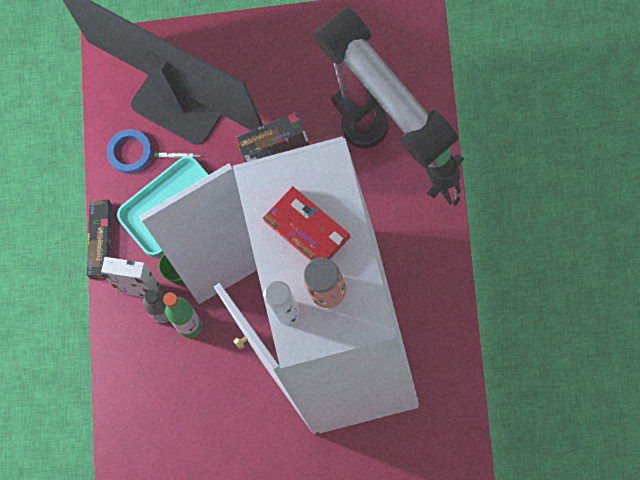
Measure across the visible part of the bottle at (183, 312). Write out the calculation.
True size ~ 5.7 cm
Edge pixels: (171, 322), (191, 307)
Apparent size = sqrt((191 - 171)**2 + (322 - 307)**2) = 25 px
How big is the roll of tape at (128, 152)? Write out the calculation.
True size ~ 10.8 cm
Edge pixels: (114, 167), (145, 136)
Apparent size = sqrt((145 - 114)**2 + (167 - 136)**2) = 44 px
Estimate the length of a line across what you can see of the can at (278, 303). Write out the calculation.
True size ~ 5.0 cm
Edge pixels: (270, 308), (293, 296)
Apparent size = sqrt((293 - 270)**2 + (308 - 296)**2) = 26 px
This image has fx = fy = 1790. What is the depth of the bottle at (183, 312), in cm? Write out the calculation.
Depth = focal length * true size / apparent size = 1790 * 5.7 / 25 = 408.1 cm
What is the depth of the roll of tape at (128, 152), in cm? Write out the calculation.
Depth = focal length * true size / apparent size = 1790 * 10.8 / 44 = 439.4 cm
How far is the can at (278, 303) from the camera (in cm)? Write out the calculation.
Depth = focal length * true size / apparent size = 1790 * 5.0 / 26 = 344.2 cm
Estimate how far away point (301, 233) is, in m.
3.59
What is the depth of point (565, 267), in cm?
506.6
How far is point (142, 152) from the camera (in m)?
4.39
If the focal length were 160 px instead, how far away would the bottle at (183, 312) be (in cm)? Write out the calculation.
Depth = focal length * true size / apparent size = 160 * 5.7 / 25 = 36.5 cm
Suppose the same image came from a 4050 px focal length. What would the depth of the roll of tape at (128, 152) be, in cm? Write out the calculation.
Depth = focal length * true size / apparent size = 4050 * 10.8 / 44 = 994.1 cm
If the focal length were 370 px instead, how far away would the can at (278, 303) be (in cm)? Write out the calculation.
Depth = focal length * true size / apparent size = 370 * 5.0 / 26 = 71.2 cm
